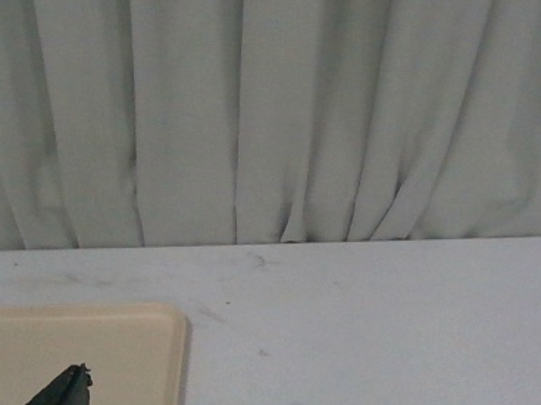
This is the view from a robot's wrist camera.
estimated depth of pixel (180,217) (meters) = 0.619
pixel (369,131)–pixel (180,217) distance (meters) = 0.214
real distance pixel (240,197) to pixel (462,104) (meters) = 0.233
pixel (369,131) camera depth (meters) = 0.569
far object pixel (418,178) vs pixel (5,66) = pixel (418,178)
